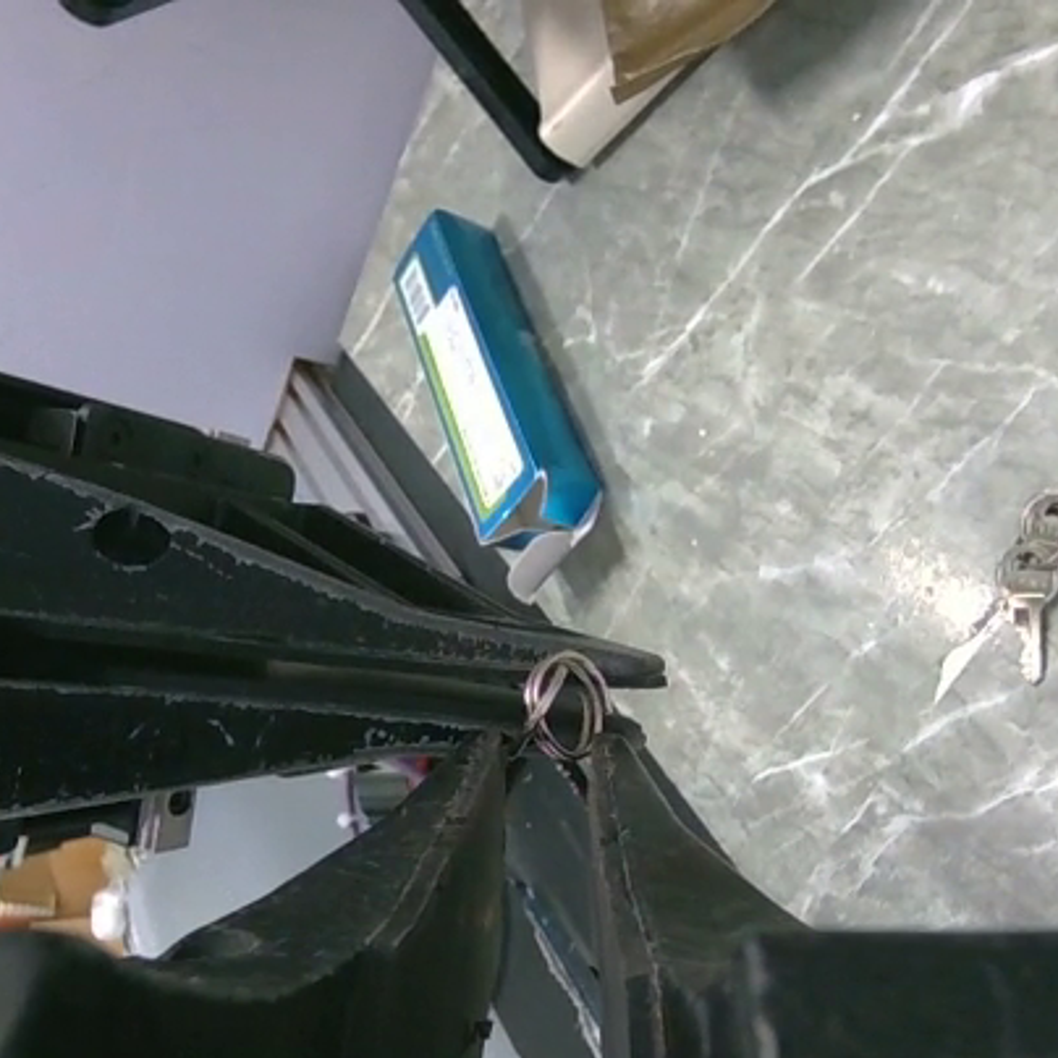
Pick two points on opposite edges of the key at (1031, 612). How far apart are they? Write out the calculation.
Physical span ≈ 4.1 cm
Edges: (1031, 540), (1031, 682)
Span in pixels = 682 − 540 = 142 px
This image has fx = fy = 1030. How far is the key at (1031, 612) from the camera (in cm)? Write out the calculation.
Distance = focal length × physical span / span in pixels = 1030 × 4.1 / 142 = 29.7 cm
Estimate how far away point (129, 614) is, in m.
0.134
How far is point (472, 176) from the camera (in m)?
0.576
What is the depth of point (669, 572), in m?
0.427
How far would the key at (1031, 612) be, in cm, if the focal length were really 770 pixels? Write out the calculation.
Distance = focal length × physical span / span in pixels = 770 × 4.1 / 142 = 22.2 cm
